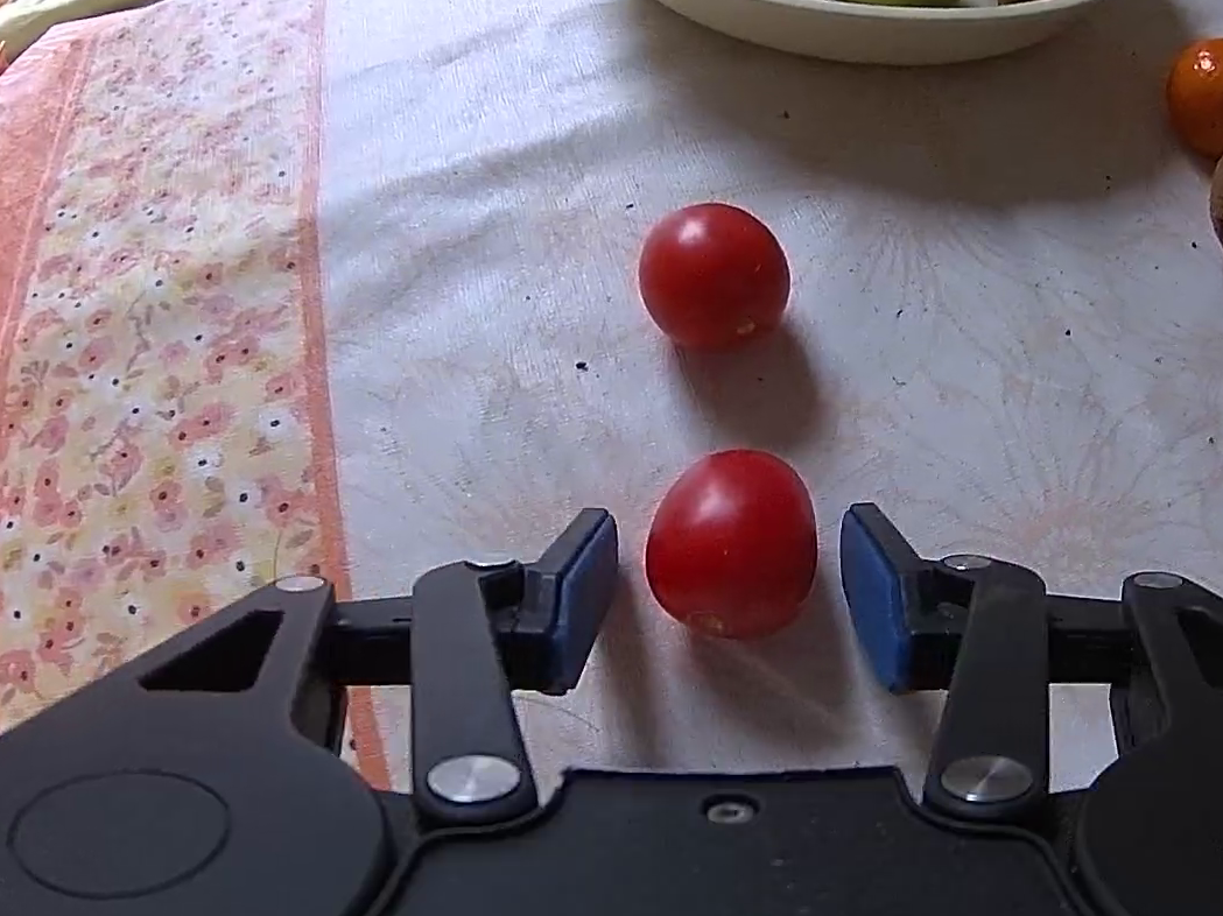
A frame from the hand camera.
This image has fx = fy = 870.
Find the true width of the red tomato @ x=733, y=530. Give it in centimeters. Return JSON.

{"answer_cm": 2.8}

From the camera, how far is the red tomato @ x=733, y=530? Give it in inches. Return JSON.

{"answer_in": 5.4}

